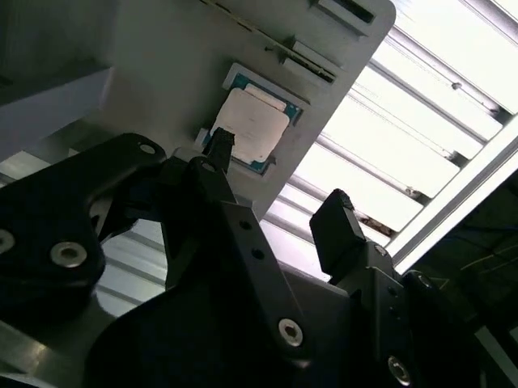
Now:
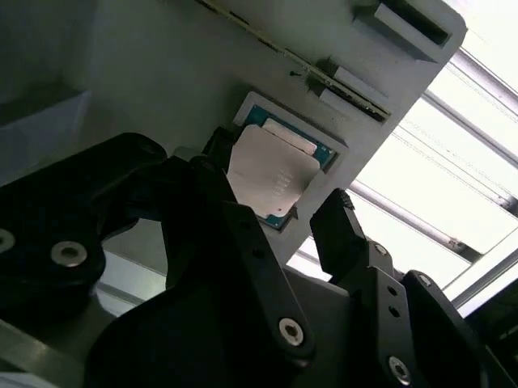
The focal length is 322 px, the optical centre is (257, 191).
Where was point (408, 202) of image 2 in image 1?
[367, 154]
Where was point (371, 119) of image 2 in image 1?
[323, 80]
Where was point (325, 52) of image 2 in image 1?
[290, 32]
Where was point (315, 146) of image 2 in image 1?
[285, 104]
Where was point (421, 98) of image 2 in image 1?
[369, 67]
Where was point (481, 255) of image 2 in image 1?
[430, 199]
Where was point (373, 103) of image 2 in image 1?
[324, 69]
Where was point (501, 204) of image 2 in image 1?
[445, 157]
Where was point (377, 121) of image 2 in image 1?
[328, 82]
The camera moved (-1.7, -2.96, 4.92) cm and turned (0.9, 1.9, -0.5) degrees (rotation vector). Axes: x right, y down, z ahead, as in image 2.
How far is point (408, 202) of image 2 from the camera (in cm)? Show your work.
Match in image 1: (367, 154)
Lens distortion: small
With the camera's turn undone = (367, 154) rotated by (-0.9, -1.9, 0.5) degrees = (355, 160)
Shift in x = 355 - 408 = -53 px
Pixels from centre = 355 - 257 = 98 px
Depth = (focal length · move right - pixels from centre · move ahead) / shift = (322 · (-1.7) - 98 · 4.92) / (-53) = (-547.4 - 482.16) / (-53) = -1029.56 / (-53) = 19.4 cm
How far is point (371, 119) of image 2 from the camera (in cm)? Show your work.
Match in image 1: (323, 80)
Lens distortion: small
With the camera's turn undone = (323, 80) rotated by (-0.9, -1.9, 0.5) degrees = (313, 87)
Shift in x = 313 - 371 = -58 px
Pixels from centre = 313 - 257 = 56 px
Depth = (focal length · move right - pixels from centre · move ahead) / shift = (322 · (-1.7) - 56 · 4.92) / (-58) = (-547.4 - 275.52) / (-58) = -822.92 / (-58) = 14.2 cm
